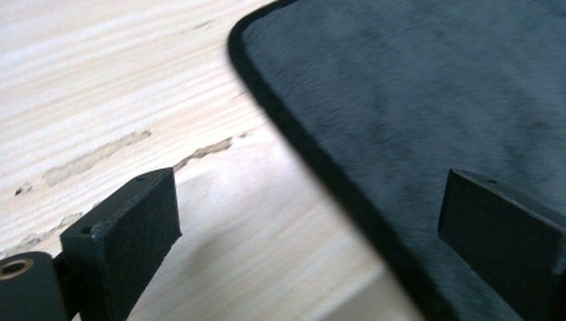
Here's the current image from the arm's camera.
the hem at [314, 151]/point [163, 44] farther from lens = point [163, 44]
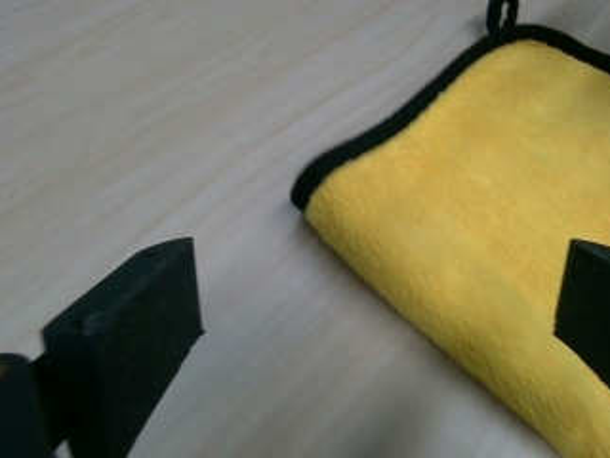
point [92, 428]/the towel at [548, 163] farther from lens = the towel at [548, 163]
